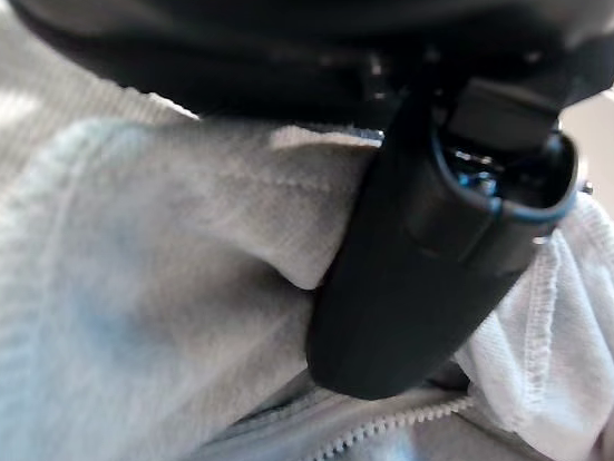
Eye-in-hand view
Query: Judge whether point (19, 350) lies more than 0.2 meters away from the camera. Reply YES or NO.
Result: NO
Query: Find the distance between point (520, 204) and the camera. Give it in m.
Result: Point (520, 204) sits 0.054 meters from the camera.
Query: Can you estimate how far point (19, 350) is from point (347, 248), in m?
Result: Going straight from point (347, 248) to point (19, 350) covers 0.064 meters.
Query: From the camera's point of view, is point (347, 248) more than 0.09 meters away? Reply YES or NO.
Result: NO
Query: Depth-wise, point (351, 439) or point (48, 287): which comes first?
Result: Between point (351, 439) and point (48, 287), the one that comes first in depth is point (48, 287).
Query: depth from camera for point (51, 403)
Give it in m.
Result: The distance between the camera and point (51, 403) comes out to 0.068 meters.
